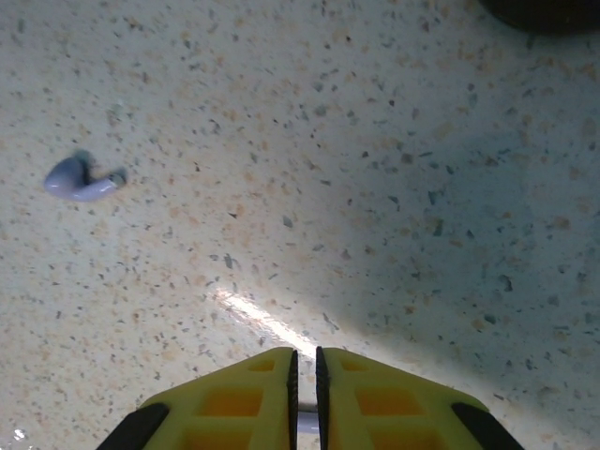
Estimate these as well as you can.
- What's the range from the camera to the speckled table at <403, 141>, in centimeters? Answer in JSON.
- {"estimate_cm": 10.1}
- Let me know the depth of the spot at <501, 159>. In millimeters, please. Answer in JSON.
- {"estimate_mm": 93}
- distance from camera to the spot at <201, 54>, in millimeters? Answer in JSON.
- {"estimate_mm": 122}
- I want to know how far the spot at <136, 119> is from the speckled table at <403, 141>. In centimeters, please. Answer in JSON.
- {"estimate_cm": 9.7}
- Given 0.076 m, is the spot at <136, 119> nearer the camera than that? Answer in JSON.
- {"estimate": false}
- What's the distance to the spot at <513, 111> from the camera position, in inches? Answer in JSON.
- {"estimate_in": 3.6}
